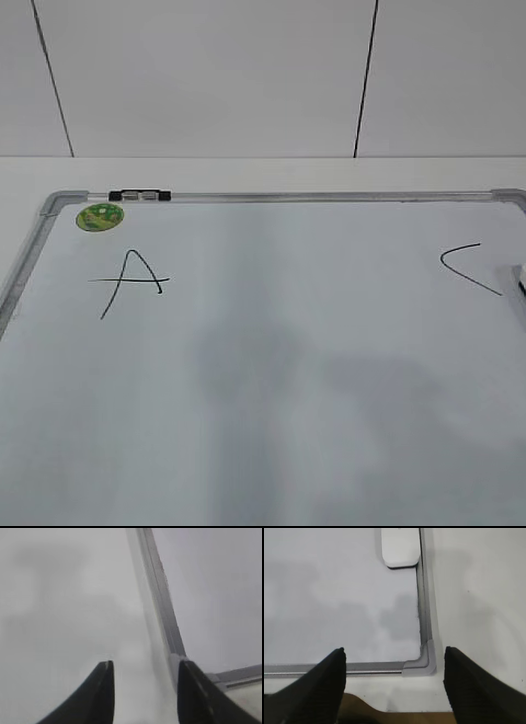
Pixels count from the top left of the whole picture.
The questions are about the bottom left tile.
distance camera to the surface at (217, 647) = 31.7 cm
the surface at (111, 720) depth from viewpoint = 11.6 cm
depth reading for the surface at (21, 713) = 30.5 cm
